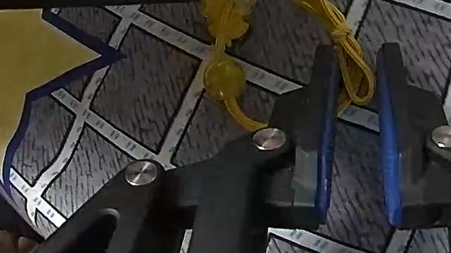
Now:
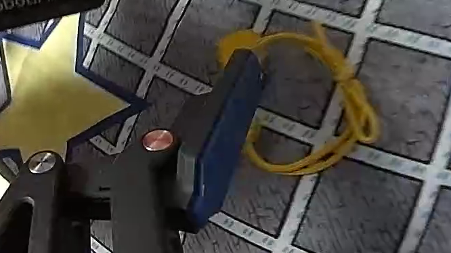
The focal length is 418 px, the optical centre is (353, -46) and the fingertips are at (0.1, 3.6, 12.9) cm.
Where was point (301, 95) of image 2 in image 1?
[293, 51]
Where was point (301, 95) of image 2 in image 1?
[293, 51]
